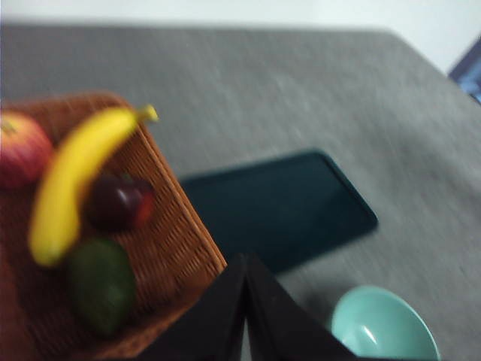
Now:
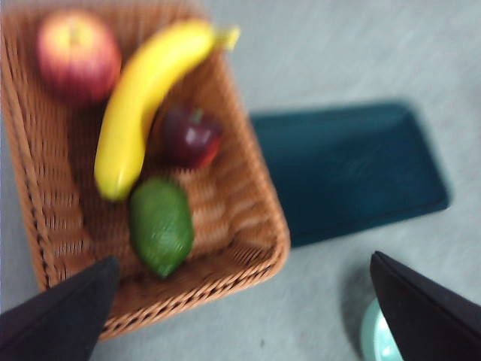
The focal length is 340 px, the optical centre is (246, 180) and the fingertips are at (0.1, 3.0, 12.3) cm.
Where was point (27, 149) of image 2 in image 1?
out of view
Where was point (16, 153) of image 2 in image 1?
out of view
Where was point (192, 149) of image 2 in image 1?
[126, 209]
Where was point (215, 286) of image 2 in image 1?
[159, 327]
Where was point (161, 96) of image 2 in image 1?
[94, 170]
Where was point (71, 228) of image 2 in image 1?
[7, 310]
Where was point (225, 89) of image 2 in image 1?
[151, 156]
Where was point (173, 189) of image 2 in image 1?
[110, 246]
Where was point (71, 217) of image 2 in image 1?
[5, 300]
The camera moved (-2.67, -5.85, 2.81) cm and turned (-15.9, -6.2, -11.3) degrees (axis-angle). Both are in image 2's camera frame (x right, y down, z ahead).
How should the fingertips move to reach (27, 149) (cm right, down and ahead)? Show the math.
Same point in image 1: out of view, so can't triangulate
Estimated depth: about 26.6 cm
Right of the camera: about -16.9 cm
Down from the camera: about -2.4 cm
Offset = (right, down, depth) - fingertips = (-16.9, -2.4, 26.6) - (0.1, 3.0, 12.3) = (-17.0, -5.4, 14.3) cm
Would closing now pinch that exact spot? no
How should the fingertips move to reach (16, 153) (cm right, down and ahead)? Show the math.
Same point in image 1: out of view, so can't triangulate
Estimated depth: about 26.4 cm
Right of the camera: about -17.6 cm
Down from the camera: about -2.1 cm
Offset = (right, down, depth) - fingertips = (-17.6, -2.1, 26.4) - (0.1, 3.0, 12.3) = (-17.7, -5.1, 14.1) cm
Would closing now pinch that exact spot? no
